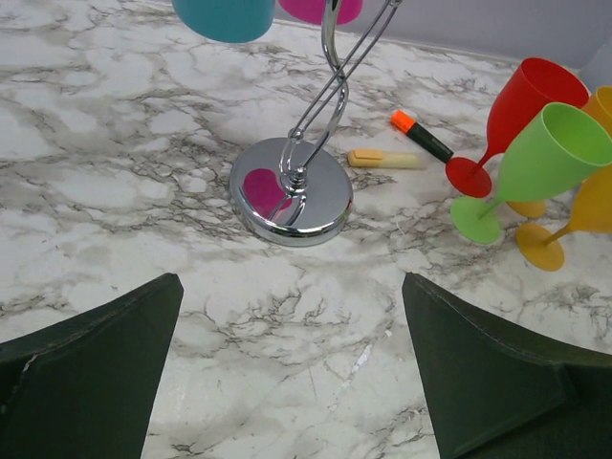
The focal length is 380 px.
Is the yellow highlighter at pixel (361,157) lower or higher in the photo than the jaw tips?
higher
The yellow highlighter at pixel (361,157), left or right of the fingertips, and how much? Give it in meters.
0.076 meters right
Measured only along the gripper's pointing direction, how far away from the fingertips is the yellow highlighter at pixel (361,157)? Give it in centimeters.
30.8 centimeters
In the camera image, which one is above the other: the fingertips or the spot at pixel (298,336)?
the fingertips
